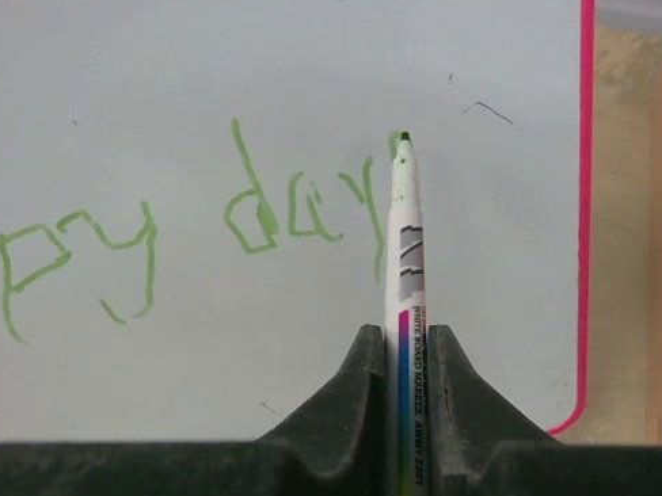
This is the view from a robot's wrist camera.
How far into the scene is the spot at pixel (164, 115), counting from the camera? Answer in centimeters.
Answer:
25.5 cm.
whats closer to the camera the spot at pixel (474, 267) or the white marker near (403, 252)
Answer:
The white marker near (403, 252).
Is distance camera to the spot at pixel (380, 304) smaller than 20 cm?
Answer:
No.
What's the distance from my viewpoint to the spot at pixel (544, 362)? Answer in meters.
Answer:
0.322 m.
